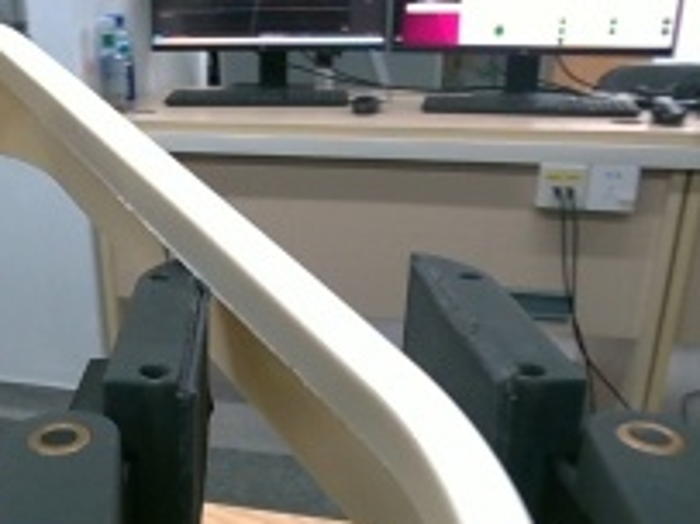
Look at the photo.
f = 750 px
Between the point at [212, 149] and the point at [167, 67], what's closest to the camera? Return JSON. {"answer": "point at [212, 149]"}
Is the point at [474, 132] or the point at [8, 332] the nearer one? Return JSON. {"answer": "point at [474, 132]"}
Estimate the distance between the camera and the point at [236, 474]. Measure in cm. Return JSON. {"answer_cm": 159}
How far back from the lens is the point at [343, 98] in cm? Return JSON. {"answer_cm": 172}
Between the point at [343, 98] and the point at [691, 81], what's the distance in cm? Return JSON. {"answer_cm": 76}
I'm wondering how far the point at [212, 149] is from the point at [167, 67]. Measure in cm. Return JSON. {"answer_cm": 61}
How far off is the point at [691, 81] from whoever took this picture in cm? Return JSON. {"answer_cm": 176}
